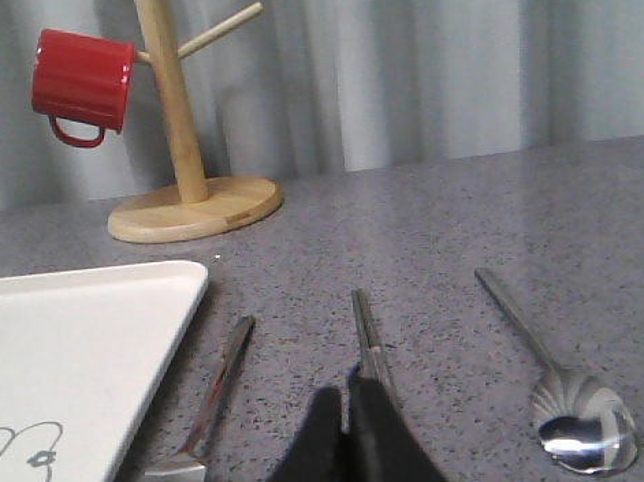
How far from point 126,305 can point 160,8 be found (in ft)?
0.791

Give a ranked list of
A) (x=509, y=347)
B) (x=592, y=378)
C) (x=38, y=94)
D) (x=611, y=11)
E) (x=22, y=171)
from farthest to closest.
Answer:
1. (x=22, y=171)
2. (x=611, y=11)
3. (x=38, y=94)
4. (x=509, y=347)
5. (x=592, y=378)

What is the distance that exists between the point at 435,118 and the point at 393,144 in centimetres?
5.0

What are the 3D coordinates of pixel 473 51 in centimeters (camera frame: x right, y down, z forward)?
(14.1, -17.6, 62.6)

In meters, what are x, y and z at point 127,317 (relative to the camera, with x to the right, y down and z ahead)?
(-0.116, 0.046, 0.407)

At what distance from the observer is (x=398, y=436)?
0.093 m

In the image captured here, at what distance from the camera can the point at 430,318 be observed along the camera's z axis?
0.360 meters

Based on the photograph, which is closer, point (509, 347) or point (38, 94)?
point (509, 347)

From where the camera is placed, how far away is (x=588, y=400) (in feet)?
0.855

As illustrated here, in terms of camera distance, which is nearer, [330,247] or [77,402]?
[77,402]

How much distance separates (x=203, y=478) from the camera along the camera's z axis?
243mm

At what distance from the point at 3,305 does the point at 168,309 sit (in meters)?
0.123

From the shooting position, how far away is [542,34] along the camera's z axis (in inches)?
24.41

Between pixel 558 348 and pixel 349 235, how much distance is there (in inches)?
8.16

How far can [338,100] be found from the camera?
640 mm

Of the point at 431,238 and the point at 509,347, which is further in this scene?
the point at 431,238

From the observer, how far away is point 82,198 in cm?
69.5

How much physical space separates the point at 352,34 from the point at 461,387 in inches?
15.74

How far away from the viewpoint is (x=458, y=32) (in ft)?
2.039

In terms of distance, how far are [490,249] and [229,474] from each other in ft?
0.791

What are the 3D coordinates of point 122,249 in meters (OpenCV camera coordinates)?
(-0.155, 0.006, 0.529)

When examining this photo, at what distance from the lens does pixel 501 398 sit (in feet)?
0.937

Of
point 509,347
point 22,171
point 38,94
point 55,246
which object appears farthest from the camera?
point 22,171
